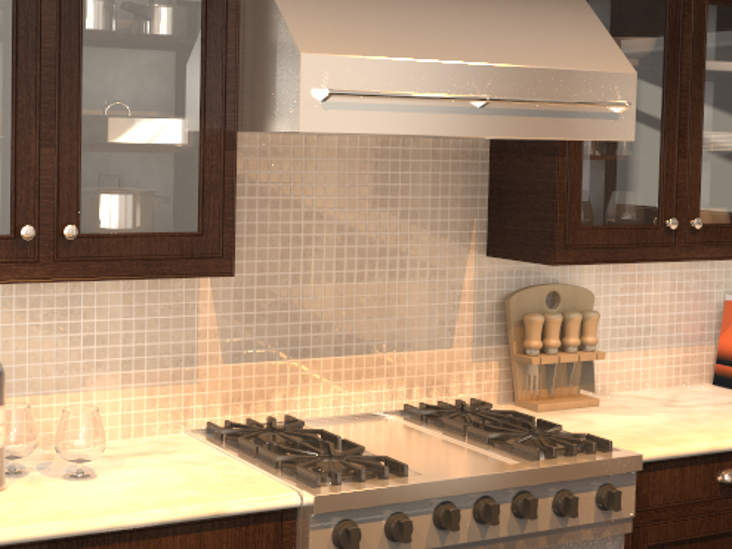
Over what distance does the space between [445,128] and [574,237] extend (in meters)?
0.75

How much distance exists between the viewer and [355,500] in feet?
9.17

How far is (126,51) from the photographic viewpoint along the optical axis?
283 cm

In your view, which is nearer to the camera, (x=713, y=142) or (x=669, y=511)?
(x=669, y=511)

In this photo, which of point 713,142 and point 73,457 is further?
point 713,142

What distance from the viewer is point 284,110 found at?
110 inches

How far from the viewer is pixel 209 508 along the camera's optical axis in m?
2.68

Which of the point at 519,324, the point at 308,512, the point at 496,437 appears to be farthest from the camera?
the point at 519,324

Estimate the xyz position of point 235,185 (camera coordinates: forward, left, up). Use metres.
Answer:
(2.99, 0.30, 0.20)

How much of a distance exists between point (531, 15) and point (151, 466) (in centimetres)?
141

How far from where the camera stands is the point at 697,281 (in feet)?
13.7

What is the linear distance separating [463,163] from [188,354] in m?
0.96

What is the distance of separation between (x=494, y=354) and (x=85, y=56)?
157 cm

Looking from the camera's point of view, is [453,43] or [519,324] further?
[519,324]

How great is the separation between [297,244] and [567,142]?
76 centimetres

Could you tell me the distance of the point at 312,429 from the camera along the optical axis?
3254 mm

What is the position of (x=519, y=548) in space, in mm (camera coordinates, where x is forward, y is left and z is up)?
(3074, -355, -632)

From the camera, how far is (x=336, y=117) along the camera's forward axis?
277 cm

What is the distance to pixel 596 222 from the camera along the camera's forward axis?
3.57 m

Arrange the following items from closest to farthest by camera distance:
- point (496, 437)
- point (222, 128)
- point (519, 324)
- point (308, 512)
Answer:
point (308, 512) → point (222, 128) → point (496, 437) → point (519, 324)

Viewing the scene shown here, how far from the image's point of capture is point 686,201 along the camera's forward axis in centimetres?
372

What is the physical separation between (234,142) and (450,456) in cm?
91

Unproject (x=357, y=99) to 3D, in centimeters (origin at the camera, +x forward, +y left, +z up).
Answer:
(279, 2, 38)
